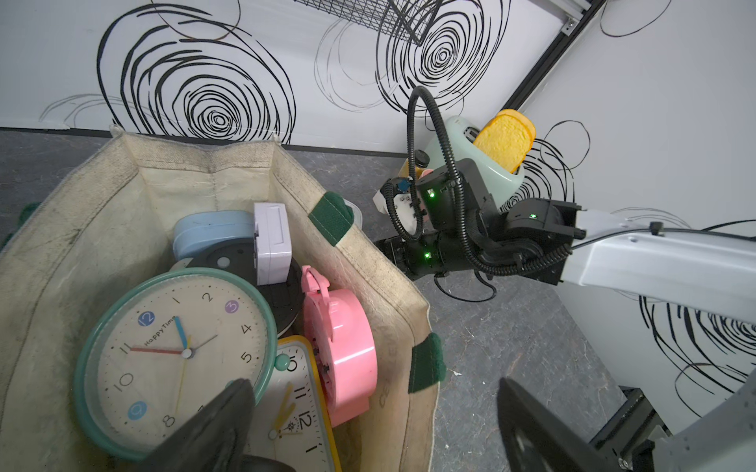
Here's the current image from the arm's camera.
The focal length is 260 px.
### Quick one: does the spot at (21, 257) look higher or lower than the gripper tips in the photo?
Higher

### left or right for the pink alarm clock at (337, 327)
Left

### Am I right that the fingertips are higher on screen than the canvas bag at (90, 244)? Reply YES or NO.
NO

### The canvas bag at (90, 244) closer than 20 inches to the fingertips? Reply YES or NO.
YES

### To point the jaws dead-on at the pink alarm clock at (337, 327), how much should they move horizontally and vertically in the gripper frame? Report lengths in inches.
Left: 1.2 inches, then down: 2.7 inches

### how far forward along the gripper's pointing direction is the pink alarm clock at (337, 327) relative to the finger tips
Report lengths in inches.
Approx. 3.9 inches

